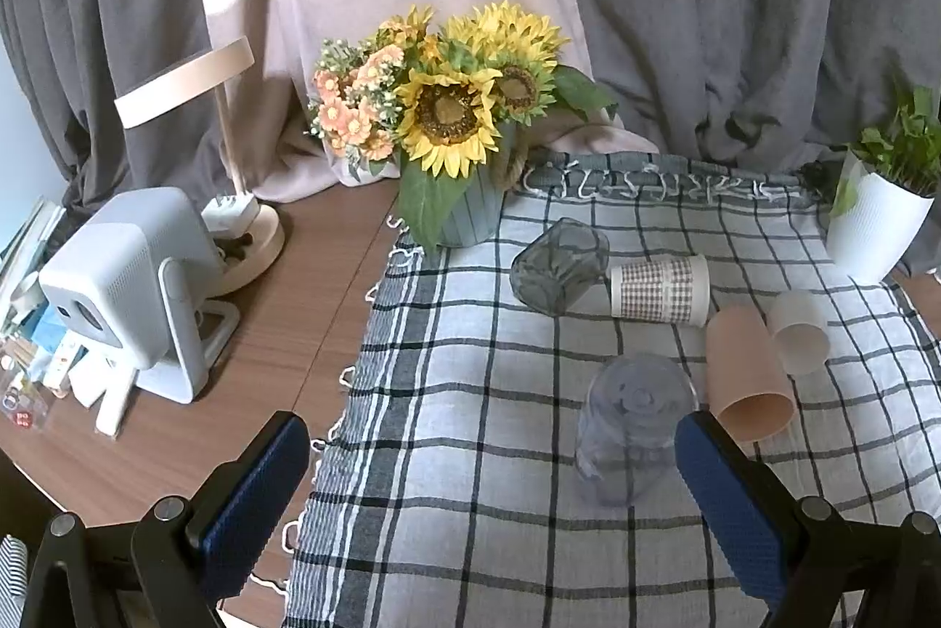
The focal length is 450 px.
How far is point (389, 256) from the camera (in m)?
0.52
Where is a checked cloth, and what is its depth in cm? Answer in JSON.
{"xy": [454, 556], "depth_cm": 27.6}
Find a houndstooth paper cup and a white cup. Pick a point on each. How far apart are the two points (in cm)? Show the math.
Houndstooth paper cup: pixel (668, 287), depth ≈ 38.8 cm
White cup: pixel (796, 323), depth ≈ 33.5 cm
Difference in the image plane ≈ 11.9 cm
Depth difference = 38.8 − 33.5 = 5.3 cm
Straight-line distance = √(difference in the image plane² + depth difference²) = √(11.9² + 5.3²) = 13.0 cm
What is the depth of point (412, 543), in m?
0.28
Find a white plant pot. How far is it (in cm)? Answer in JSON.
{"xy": [865, 231], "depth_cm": 40.7}
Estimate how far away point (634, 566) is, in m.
0.26
